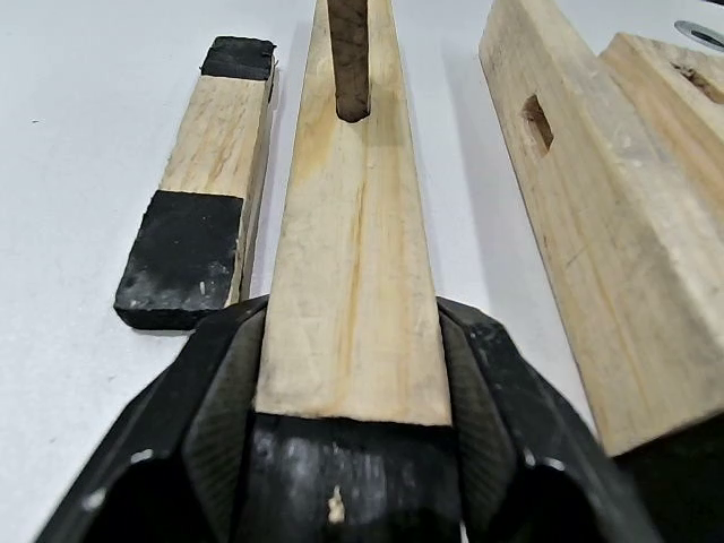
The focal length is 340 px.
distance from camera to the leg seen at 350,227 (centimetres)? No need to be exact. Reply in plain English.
10 centimetres or so.
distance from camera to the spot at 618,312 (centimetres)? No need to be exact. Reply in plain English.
9 centimetres or so.
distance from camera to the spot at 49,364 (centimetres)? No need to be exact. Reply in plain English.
10 centimetres or so.
